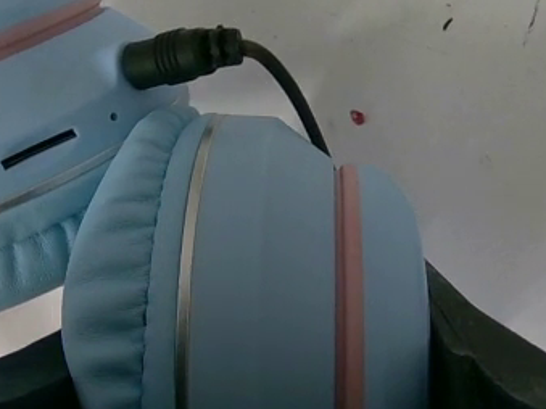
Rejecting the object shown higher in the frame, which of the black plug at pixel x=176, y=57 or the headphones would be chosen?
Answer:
The headphones.
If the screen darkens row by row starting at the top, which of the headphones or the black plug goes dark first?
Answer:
The black plug.
